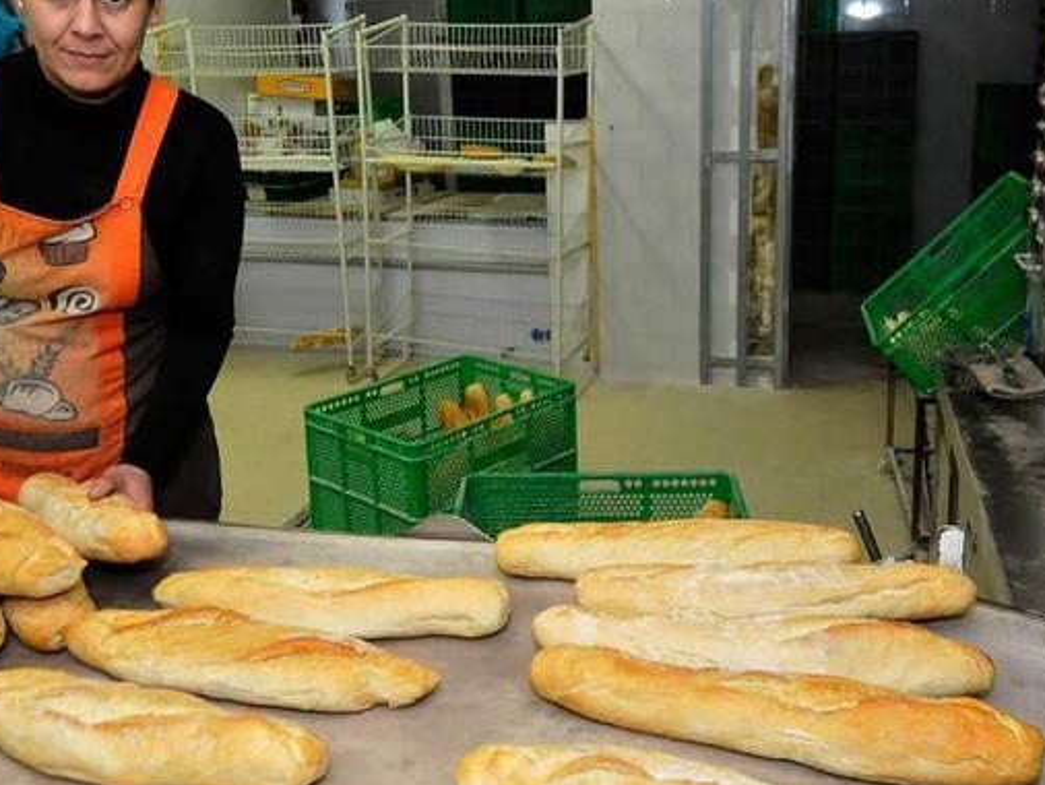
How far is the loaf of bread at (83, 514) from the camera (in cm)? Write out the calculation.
Edges: (17, 499), (168, 548)
Actual size ≈ 17.8 cm
Apparent size = √((168 − 17)² + (548 − 499)²) = 159 px
Focal length ≈ 1030 px
Depth = focal length × actual size ÷ apparent size = 1030 × 17.8 ÷ 159 = 115.3 cm
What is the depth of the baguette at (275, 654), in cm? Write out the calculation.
Edges: (72, 626), (427, 696)
Actual size ≈ 34.4 cm
Apparent size = √((427 − 72)² + (696 − 626)²) = 362 px
Depth = focal length × actual size ÷ apparent size = 1030 × 34.4 ÷ 362 = 97.9 cm
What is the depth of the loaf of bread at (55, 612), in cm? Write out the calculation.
Edges: (8, 629), (97, 608)
Actual size ≈ 9.4 cm
Apparent size = √((97 − 8)² + (629 − 608)²) = 91 px
Depth = focal length × actual size ÷ apparent size = 1030 × 9.4 ÷ 91 = 106.4 cm
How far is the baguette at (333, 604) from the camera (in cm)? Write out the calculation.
Edges: (154, 588), (509, 615)
Actual size ≈ 36.9 cm
Apparent size = √((509 − 154)² + (615 − 588)²) = 356 px
Depth = focal length × actual size ÷ apparent size = 1030 × 36.9 ÷ 356 = 106.8 cm
